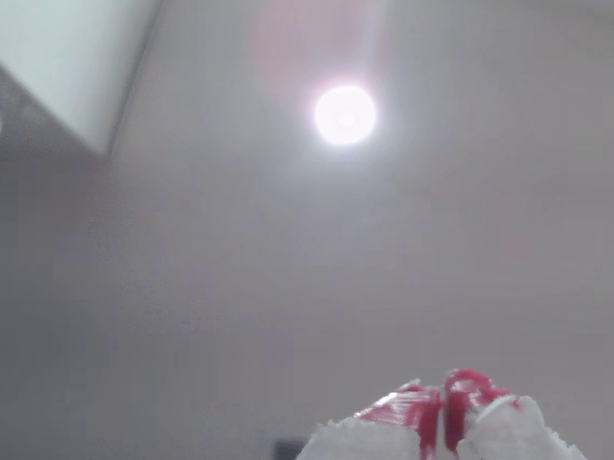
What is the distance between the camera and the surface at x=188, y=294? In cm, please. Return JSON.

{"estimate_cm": 84}

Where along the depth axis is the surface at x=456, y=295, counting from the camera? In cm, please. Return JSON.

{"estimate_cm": 82}

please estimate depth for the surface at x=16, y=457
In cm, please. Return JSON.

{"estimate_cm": 81}

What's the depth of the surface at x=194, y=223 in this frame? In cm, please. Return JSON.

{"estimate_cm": 86}

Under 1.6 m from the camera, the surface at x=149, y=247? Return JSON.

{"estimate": true}

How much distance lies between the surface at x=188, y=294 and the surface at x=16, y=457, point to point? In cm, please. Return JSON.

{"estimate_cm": 37}

